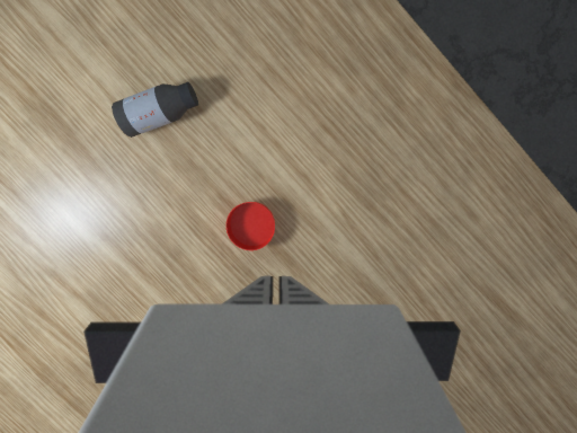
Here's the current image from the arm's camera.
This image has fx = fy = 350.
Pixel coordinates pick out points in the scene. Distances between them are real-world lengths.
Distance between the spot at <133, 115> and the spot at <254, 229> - 0.207m
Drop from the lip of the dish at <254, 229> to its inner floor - 0.018m
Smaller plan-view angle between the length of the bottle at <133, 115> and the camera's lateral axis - 19°
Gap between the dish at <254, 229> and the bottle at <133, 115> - 0.132m
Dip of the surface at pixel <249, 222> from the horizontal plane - 0°
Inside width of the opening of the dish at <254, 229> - 0.063m
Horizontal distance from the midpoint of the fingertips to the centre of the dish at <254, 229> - 0.063m
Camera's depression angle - 81°
